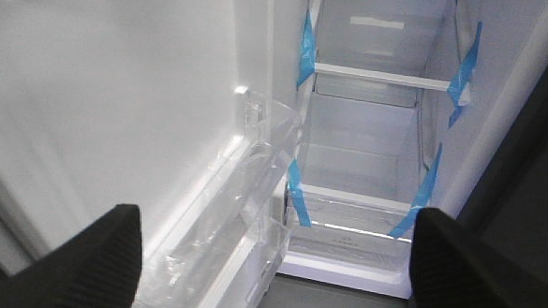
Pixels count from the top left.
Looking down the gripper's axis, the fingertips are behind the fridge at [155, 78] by 22.8 cm.
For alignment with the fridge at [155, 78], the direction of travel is left.
